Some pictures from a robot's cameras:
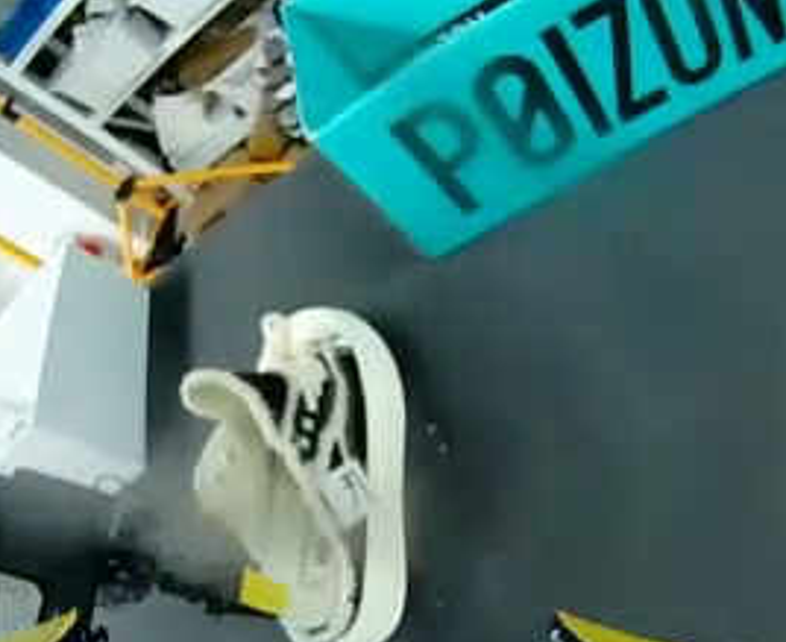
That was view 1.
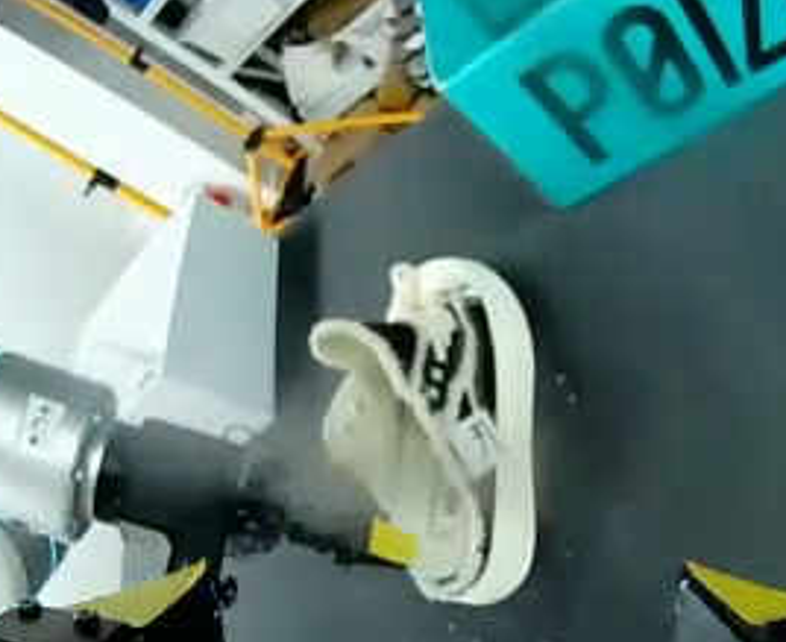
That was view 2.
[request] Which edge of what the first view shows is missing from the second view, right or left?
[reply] right
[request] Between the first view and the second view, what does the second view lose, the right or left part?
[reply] right
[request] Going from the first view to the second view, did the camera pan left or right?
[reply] left
